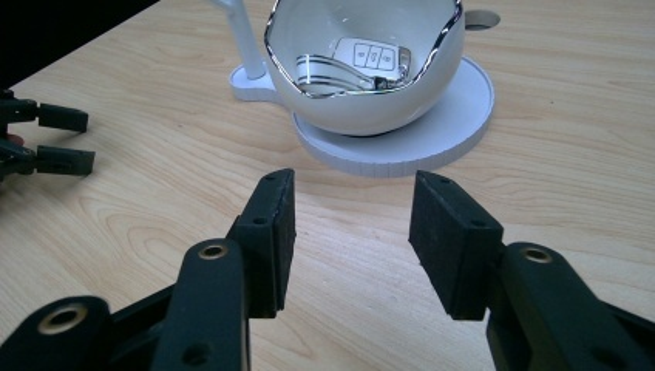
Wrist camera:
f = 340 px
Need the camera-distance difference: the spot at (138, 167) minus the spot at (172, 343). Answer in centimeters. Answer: About 25.6 cm.
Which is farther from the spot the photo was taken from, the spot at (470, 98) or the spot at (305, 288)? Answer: The spot at (470, 98).
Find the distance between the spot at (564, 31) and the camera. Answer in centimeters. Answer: About 32.9 cm.
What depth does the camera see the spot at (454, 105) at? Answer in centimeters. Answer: About 26.3 cm.
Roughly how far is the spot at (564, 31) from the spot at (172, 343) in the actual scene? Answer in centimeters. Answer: About 41.8 cm.
